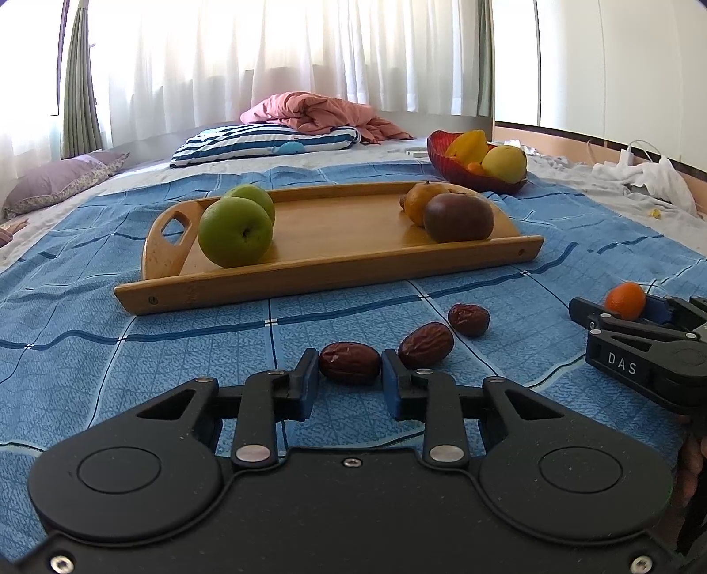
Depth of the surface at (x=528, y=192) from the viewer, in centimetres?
53.7 centimetres
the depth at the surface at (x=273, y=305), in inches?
8.8 inches
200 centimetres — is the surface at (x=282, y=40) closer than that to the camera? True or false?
True
